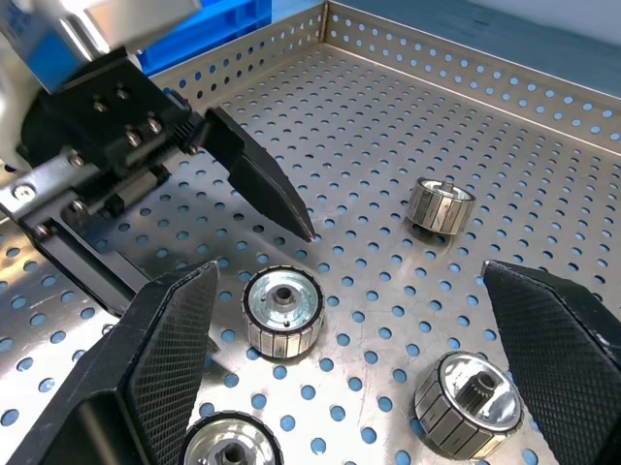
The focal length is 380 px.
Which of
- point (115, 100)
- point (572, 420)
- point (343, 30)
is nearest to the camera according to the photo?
point (572, 420)

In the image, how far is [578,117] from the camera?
0.325 meters

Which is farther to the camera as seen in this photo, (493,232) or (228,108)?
(228,108)

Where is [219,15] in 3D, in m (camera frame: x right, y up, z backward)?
(-0.068, 0.173, -0.298)

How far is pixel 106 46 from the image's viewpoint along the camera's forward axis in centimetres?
8.7

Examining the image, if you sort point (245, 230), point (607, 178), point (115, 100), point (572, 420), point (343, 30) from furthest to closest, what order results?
point (343, 30), point (607, 178), point (245, 230), point (115, 100), point (572, 420)

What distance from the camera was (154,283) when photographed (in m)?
0.080

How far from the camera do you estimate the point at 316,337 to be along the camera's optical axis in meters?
0.179

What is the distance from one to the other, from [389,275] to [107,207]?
5.82 inches

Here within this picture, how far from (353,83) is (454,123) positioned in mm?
102

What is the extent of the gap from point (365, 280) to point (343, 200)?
6.4 centimetres

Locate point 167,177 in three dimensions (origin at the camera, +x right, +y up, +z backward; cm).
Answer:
(-6.6, 2.6, -18.1)

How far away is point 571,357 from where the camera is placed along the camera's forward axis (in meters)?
0.068

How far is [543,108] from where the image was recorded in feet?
1.101

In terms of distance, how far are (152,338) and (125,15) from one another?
0.248 feet

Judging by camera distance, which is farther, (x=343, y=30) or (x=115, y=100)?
(x=343, y=30)

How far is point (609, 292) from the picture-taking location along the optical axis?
222 mm

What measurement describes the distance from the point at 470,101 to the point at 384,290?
24.4cm

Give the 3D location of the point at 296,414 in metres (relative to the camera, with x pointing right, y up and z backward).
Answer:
(-0.004, -0.079, -0.163)

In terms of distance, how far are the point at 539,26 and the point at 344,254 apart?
0.456m

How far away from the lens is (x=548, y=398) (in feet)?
0.242

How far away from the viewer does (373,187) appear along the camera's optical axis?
0.264 meters
